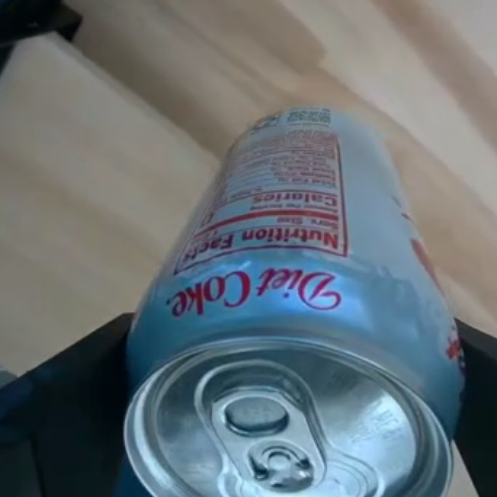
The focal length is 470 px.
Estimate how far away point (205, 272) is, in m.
0.084
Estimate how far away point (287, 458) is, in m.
0.087
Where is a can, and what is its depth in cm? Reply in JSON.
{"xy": [294, 358], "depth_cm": 7.8}
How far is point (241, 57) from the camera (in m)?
0.230
